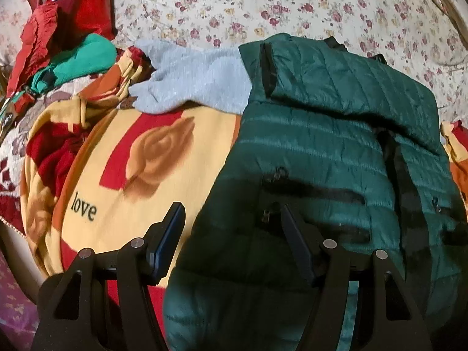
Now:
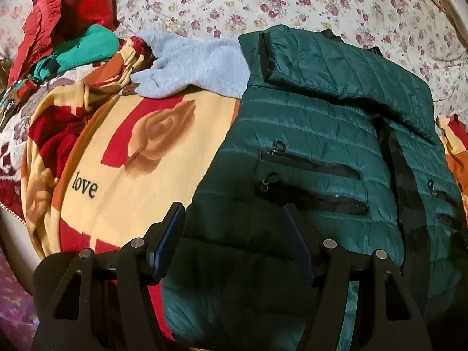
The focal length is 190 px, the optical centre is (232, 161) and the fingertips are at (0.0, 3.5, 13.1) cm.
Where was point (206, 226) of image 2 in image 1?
[205, 259]
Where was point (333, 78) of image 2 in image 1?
[338, 92]
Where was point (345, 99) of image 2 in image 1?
[350, 115]
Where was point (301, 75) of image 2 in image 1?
[304, 90]
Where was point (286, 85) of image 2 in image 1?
[289, 101]
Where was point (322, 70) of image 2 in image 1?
[326, 84]
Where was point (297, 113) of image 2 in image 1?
[301, 133]
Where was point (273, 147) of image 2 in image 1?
[275, 173]
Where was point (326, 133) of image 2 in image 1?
[330, 153]
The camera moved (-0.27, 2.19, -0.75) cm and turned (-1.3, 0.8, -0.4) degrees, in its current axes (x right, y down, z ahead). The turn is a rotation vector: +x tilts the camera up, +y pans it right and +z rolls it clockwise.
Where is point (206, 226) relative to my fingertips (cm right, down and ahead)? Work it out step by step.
Match in image 1: (205, 259)
Lens distortion: too large to triangulate
Depth ≈ 14.1 cm
Right of the camera ≈ -2.0 cm
Down from the camera ≈ 5.1 cm
From the fingertips = (right, down, depth) - fingertips = (-2.0, 5.1, 14.1) - (0.0, 3.5, 13.1) = (-2.0, 1.6, 1.0) cm
Would the fingertips close on that exact spot? no
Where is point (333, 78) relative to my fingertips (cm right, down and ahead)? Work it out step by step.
Match in image 1: (338, 92)
Lens distortion: too large to triangulate
Depth ≈ 23.8 cm
Right of the camera ≈ 15.3 cm
Down from the camera ≈ -12.7 cm
From the fingertips = (right, down, depth) - fingertips = (15.3, -12.7, 23.8) - (0.0, 3.5, 13.1) = (15.3, -16.2, 10.7) cm
Would the fingertips close on that exact spot? no
